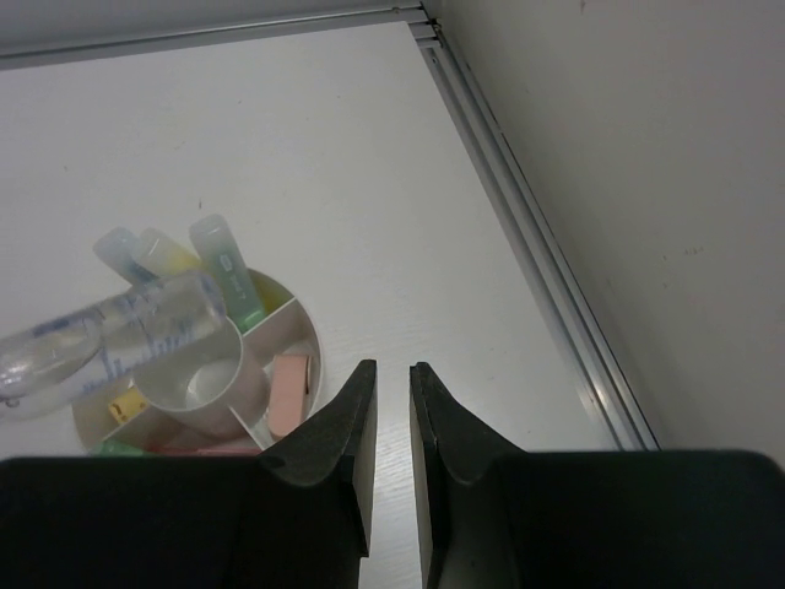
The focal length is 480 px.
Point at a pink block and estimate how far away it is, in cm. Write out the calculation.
Location: (290, 388)
Edges: (268, 395), (305, 398)
Span in the image = √((305 - 268)² + (398 - 395)²) = 37 px
Real span ≈ 2.4 cm
Distance = focal length · real span / span in the image = 480 · 2.4 / 37 = 31.1 cm
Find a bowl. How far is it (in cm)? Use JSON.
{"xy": [307, 356], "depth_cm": 33.7}
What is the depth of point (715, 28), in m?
0.29
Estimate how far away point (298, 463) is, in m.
0.07
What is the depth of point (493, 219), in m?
0.47
